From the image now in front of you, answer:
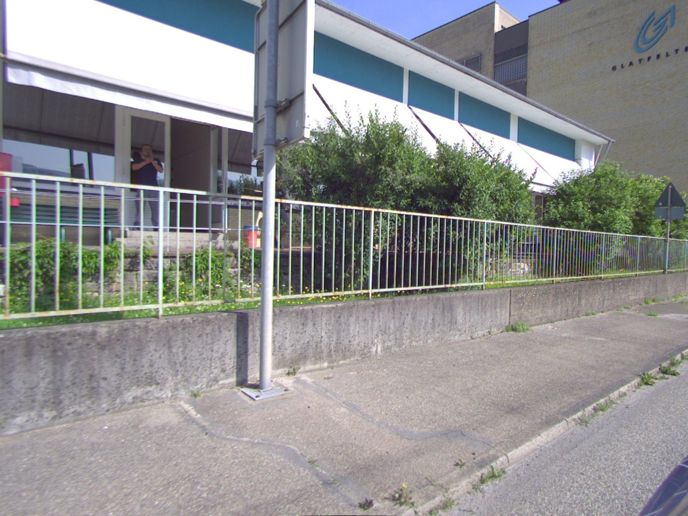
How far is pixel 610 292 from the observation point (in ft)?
32.2

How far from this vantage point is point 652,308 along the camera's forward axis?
34.9 feet

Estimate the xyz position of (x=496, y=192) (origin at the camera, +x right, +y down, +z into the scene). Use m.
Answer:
(3.17, -1.30, 8.78)

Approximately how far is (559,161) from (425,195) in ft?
51.9

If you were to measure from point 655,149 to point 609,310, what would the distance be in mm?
21847

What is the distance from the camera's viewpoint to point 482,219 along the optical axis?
6.77 meters

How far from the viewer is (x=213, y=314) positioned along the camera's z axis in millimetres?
4863

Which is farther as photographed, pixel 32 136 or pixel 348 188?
pixel 32 136

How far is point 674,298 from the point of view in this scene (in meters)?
12.9

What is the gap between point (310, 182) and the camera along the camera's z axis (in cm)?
695

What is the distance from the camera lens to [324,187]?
6973mm

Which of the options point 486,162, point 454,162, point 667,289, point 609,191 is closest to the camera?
point 454,162

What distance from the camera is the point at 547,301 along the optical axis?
7.94 m

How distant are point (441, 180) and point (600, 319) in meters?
4.36

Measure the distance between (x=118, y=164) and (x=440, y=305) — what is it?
24.1 feet

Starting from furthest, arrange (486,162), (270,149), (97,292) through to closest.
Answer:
(486,162)
(97,292)
(270,149)

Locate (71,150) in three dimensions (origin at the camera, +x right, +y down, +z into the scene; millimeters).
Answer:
(-11479, -4358, 18101)

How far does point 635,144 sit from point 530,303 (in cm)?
2548

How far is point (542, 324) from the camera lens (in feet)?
25.7

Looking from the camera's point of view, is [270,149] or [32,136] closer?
[270,149]

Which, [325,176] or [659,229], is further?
[659,229]

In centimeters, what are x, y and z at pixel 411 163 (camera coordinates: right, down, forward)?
(130, -174, 813)

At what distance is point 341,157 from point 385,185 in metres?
0.93
